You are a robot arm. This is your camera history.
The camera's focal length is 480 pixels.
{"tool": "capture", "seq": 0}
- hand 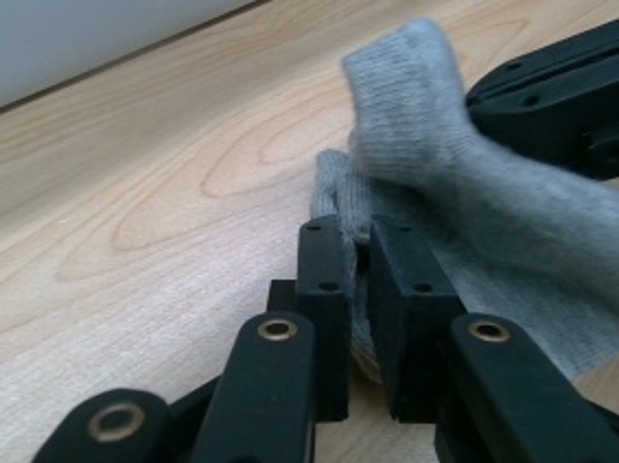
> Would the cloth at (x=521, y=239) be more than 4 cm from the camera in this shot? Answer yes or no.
Yes
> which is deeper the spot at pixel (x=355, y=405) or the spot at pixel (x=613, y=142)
Between the spot at pixel (x=355, y=405) and the spot at pixel (x=613, y=142), the one lying at greater depth is the spot at pixel (x=355, y=405).
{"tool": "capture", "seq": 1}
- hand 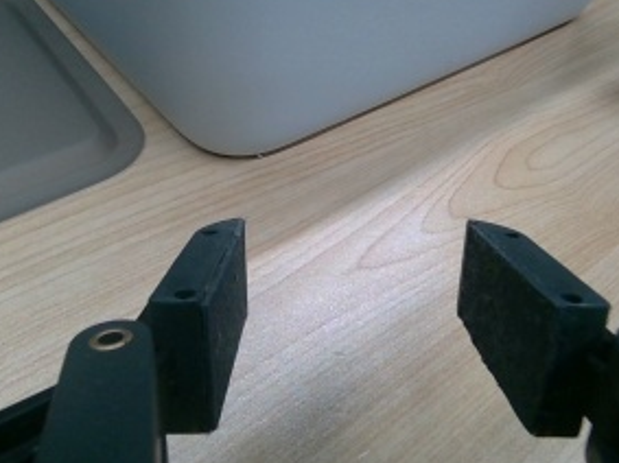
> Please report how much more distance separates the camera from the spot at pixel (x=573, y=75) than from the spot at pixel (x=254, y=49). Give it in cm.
From the camera, the spot at pixel (x=573, y=75) is more distant than the spot at pixel (x=254, y=49) by 10.7 cm.
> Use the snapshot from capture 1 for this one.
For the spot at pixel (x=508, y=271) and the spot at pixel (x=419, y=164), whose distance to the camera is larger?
Of the spot at pixel (x=508, y=271) and the spot at pixel (x=419, y=164), the one farther from the camera is the spot at pixel (x=419, y=164).
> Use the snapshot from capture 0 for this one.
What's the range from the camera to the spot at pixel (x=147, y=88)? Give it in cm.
Judging by eye, the spot at pixel (x=147, y=88) is 16.4 cm from the camera.
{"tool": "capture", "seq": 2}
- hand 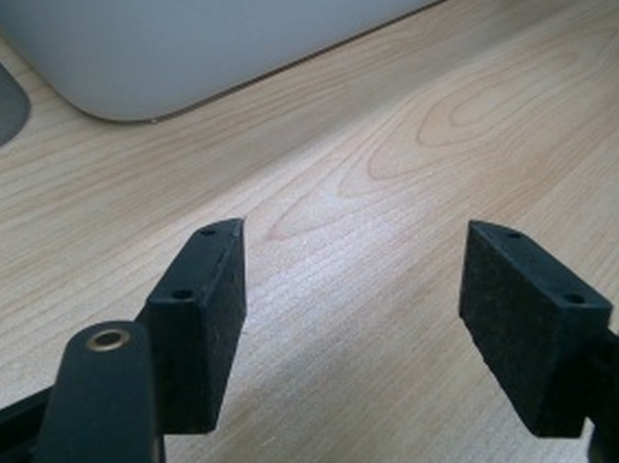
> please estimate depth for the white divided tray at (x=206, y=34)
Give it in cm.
Judging by eye, the white divided tray at (x=206, y=34) is 16.1 cm from the camera.
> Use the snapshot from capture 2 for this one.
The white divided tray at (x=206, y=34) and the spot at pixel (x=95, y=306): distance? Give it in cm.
distance from the white divided tray at (x=206, y=34) to the spot at pixel (x=95, y=306) is roughly 9.6 cm
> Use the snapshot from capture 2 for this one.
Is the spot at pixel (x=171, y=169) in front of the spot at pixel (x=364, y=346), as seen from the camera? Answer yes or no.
No
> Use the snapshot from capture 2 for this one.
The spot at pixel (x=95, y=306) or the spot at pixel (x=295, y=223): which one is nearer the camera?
Of the two, the spot at pixel (x=95, y=306) and the spot at pixel (x=295, y=223), the one nearest the camera is the spot at pixel (x=95, y=306).
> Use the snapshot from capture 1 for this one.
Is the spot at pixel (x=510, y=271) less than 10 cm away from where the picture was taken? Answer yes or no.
Yes
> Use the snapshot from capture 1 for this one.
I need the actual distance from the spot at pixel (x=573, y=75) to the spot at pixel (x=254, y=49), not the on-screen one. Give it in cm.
From the spot at pixel (x=573, y=75) to the spot at pixel (x=254, y=49) it is 20.0 cm.
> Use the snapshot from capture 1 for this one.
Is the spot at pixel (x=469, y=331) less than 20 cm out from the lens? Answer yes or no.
Yes
